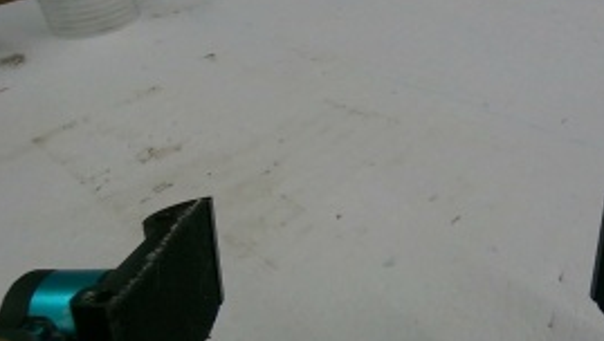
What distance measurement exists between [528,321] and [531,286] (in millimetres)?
14

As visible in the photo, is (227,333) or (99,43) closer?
(227,333)

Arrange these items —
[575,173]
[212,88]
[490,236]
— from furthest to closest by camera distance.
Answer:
[212,88] → [575,173] → [490,236]

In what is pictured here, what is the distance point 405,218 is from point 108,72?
24.3cm

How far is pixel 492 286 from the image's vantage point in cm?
15.0

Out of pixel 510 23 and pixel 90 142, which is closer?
pixel 90 142

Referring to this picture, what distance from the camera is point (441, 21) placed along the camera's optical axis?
0.340 meters

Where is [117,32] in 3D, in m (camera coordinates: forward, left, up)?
(0.407, 0.143, 0.108)

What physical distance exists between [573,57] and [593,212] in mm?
138

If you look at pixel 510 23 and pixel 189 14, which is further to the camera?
pixel 189 14

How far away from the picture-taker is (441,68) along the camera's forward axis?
0.280 meters

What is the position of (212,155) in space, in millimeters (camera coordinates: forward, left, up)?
(238, 42, 7)

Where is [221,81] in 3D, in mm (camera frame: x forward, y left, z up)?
(306, 48, 53)

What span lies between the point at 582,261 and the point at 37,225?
0.695 ft

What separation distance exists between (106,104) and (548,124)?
24.4cm

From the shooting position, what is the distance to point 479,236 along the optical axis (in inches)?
6.65

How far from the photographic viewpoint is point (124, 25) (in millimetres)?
418

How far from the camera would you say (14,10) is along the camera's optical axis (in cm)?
50.0

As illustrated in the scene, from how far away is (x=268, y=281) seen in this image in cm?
16.7

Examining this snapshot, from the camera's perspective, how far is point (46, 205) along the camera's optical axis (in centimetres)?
22.5

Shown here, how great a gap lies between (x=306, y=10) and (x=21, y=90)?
8.15 inches

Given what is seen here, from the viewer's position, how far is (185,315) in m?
0.085

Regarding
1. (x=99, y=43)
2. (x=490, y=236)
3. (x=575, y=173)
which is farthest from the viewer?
(x=99, y=43)
